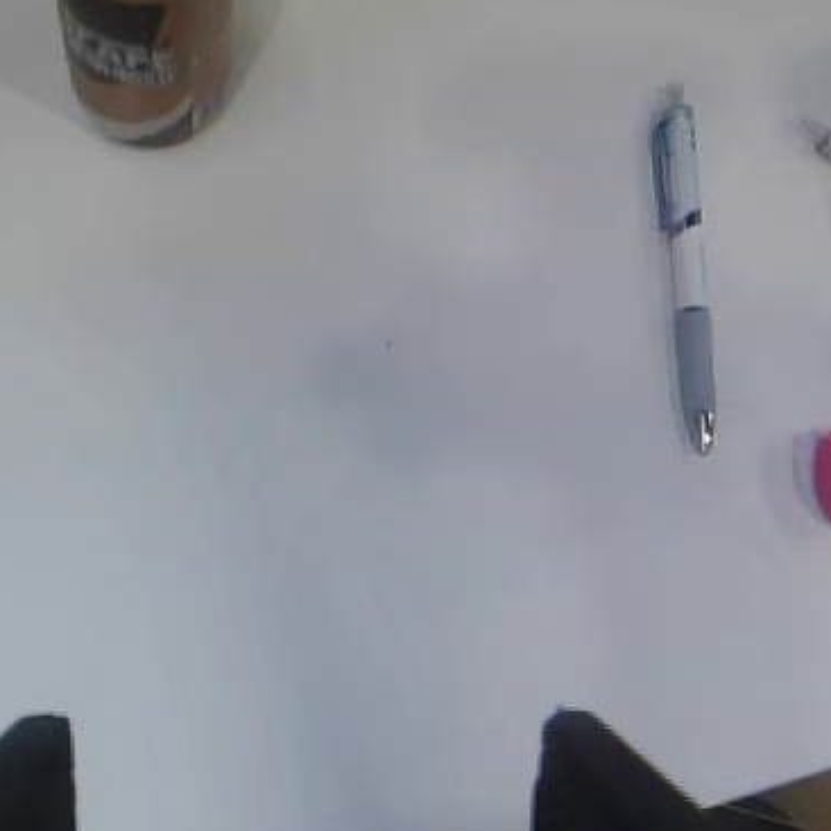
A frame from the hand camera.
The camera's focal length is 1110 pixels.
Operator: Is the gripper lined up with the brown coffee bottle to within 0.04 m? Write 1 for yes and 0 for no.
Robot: 0
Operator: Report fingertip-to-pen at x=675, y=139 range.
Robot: 0.380 m
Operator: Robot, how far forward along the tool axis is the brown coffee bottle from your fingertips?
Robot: 0.279 m
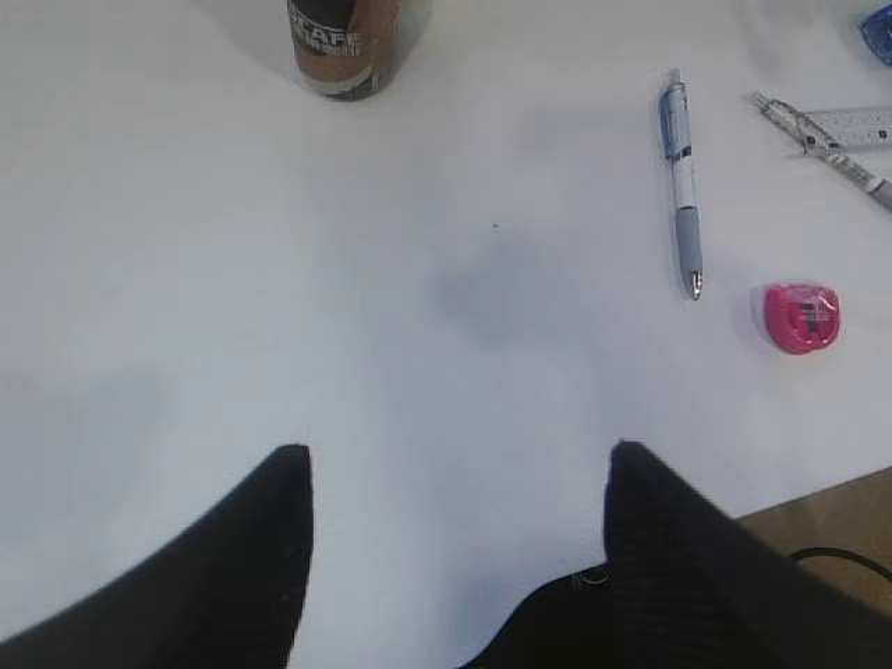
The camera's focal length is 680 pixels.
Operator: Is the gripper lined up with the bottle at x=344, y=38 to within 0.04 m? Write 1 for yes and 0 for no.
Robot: 0
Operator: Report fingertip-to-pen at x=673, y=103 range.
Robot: 0.368 m
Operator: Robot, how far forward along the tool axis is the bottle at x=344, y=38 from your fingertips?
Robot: 0.272 m
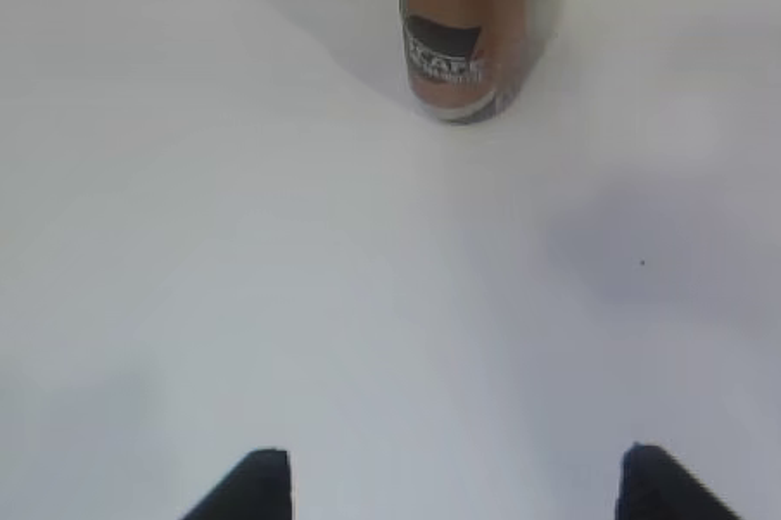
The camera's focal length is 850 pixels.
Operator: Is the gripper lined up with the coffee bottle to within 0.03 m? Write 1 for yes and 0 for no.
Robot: 0
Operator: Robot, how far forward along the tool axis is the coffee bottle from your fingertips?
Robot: 0.263 m
